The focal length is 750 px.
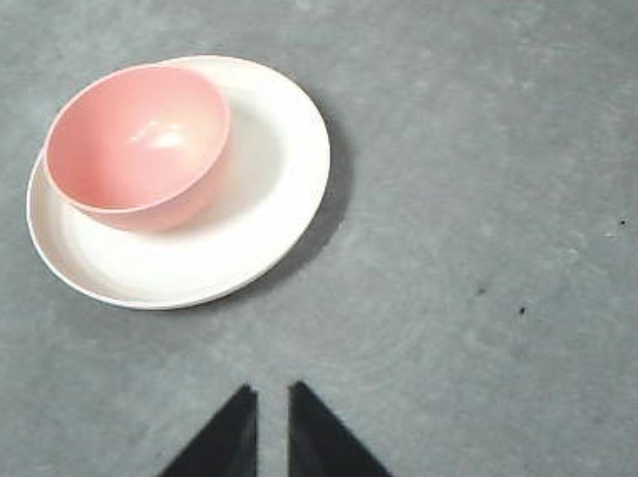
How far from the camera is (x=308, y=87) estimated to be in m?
0.539

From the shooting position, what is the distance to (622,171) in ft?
1.547

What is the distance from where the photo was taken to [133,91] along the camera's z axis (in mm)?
489

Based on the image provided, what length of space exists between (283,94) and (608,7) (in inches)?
9.29

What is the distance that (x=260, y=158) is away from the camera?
1.617 ft

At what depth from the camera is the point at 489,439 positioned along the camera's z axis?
39.7 centimetres

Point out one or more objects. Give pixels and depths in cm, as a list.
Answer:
- white plate [267, 189]: 48.7 cm
- red bowl [138, 143]: 50.5 cm

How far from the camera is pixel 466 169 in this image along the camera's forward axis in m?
0.485

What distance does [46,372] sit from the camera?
44.6cm

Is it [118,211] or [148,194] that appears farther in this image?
[148,194]

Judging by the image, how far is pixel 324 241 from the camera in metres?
0.469

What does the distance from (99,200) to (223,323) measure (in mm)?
117

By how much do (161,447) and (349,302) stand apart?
13.4cm

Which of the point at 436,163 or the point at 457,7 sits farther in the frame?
the point at 457,7

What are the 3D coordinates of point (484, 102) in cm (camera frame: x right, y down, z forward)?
(11.0, -9.1, 51.1)

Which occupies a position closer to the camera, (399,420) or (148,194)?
(399,420)

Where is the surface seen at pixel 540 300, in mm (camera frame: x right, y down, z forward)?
(123, 35, 433)

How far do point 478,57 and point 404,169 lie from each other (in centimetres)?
10.7
